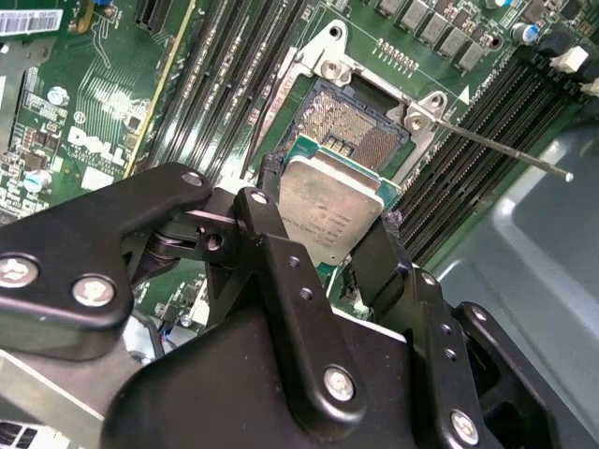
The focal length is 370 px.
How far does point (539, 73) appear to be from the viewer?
0.517 feet

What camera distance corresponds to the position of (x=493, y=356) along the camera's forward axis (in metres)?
0.102

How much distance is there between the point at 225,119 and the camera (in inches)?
6.61

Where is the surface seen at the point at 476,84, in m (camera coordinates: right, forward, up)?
(0.081, 0.167, 0.062)

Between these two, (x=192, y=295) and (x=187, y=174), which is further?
(x=192, y=295)

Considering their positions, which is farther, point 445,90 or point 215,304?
point 445,90

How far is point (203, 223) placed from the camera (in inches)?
4.13

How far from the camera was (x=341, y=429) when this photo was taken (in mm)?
58

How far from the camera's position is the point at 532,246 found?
0.171 m

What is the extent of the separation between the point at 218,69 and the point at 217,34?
0.014 m

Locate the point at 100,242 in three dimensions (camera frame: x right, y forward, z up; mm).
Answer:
(-38, 71, -4)

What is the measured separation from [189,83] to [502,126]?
0.144 meters

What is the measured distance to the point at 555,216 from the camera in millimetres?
168

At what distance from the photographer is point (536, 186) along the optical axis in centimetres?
18.5

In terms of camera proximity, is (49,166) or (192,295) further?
(192,295)

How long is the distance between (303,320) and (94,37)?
0.493 feet

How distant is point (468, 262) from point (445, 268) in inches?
0.62

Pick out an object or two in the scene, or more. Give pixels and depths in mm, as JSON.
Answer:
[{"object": "cpu", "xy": [329, 218], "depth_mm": 149}]
